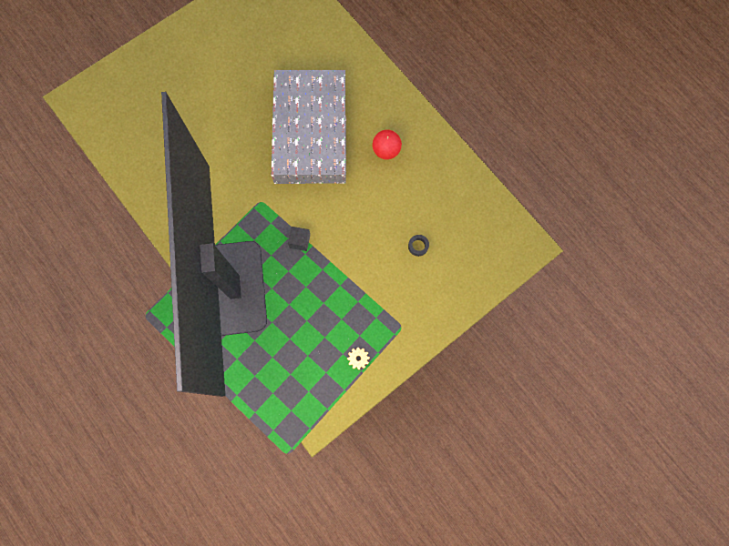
- Which is further into the scene, the monitor seen at (x=204, y=267) or the box seen at (x=309, y=126)?
= box
- Pixel (x=378, y=35) is it farther from camera than the gear seen at (x=355, y=361)? (yes/no)
= Yes.
- How far into the scene is pixel (x=365, y=16), counting from the camera? Give it in metres. Just the number.
= 2.47
- What's the range from the camera to pixel (x=721, y=193)? Give it in metres. Just the number.
= 2.31
- How far is pixel (x=345, y=276) from where the picture was taken? Give it in metres. Just the number.
= 1.40
